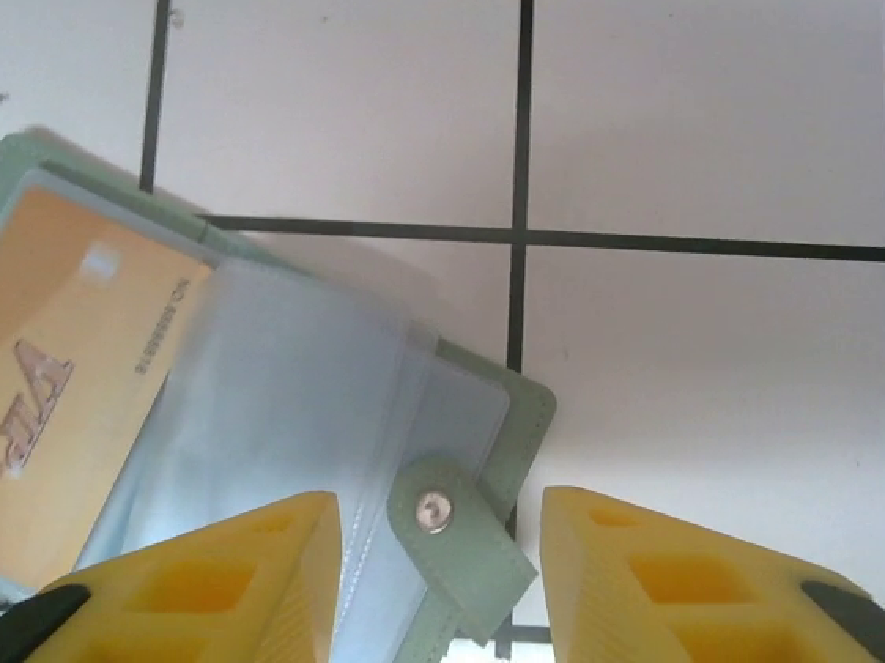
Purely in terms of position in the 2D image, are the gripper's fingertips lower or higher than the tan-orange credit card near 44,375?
lower

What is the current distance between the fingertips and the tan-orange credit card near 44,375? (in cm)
approximately 12.3cm

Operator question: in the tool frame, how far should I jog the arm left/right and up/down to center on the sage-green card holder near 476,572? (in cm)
right: 0.9cm / down: 5.4cm

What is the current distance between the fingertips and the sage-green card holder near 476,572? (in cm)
approximately 6.5cm

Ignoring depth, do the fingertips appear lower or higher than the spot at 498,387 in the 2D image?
lower

